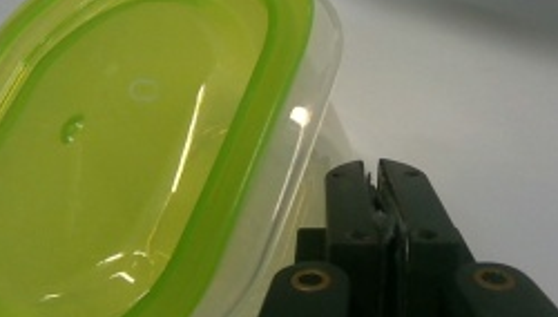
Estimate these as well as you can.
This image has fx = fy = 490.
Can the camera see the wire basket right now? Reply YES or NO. NO.
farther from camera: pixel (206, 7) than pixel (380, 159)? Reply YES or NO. YES.
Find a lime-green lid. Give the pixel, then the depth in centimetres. (97, 175), 18.4 centimeters
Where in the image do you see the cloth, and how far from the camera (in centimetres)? Not in the image.
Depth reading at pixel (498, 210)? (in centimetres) 11.5 centimeters.
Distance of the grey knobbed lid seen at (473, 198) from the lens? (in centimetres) Not visible.
